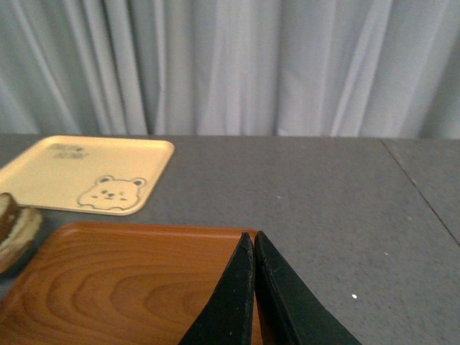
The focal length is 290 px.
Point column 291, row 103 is 84 millimeters above the table.
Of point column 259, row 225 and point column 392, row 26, point column 259, row 225 is lower.
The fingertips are 228 millimeters off the table.
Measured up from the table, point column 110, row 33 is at 217 millimeters.
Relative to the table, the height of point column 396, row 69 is 157 millimeters.
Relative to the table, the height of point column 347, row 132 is 20 millimeters.
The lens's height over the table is 304 millimeters.
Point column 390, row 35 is 216 millimeters above the table.
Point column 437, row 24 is 233 millimeters above the table.
